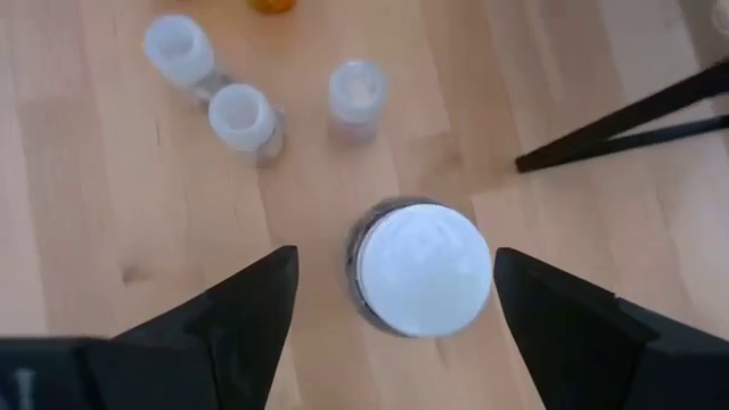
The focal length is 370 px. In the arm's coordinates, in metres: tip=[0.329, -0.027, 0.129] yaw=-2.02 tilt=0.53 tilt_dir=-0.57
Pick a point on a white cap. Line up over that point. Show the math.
White cap: pixel (424, 268)
Spot straight below the gripper: (388, 268)
Gap right in the picture ≈ 0.013 m
Gap up in the picture ≈ 0.000 m
Picture right, in the arm's axes = (cos(yaw), sin(yaw)) = (cos(-2.02), sin(-2.02)) = (-0.434, -0.901)
Picture up, in the arm's axes = (-sin(yaw), cos(yaw)) = (0.901, -0.434)
Move = gap right * picture right + gap up * picture up = 0.013 * (-0.434, -0.901) + 0.000 * (0.901, -0.434) = (-0.006, -0.012) m
New position = tip + move = (0.329, -0.027) + (-0.006, -0.012) = (0.323, -0.039) m
Length of the move = sqrt((-0.006)^2 + (-0.012)^2) = 0.013 m
Lined up before the move (within 0.02 m)? 0.013 < 0.02, so yes
